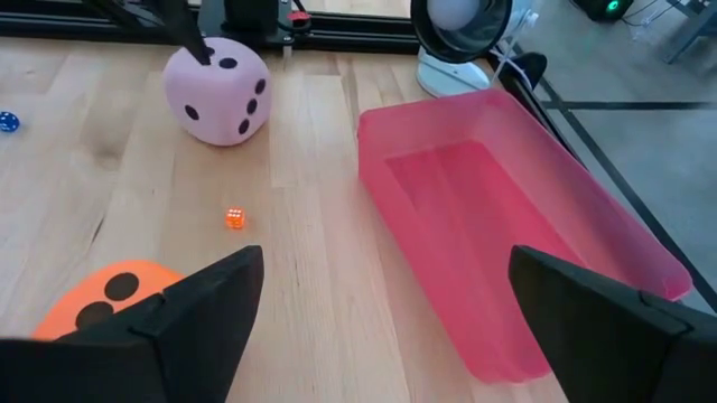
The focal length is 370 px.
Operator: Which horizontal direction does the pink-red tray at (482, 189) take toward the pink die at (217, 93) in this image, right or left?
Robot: Left
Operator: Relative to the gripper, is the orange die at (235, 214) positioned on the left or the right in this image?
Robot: Left
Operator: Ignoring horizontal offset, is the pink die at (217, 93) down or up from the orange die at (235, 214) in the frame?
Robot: Up
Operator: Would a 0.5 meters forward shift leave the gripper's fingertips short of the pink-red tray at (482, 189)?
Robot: No
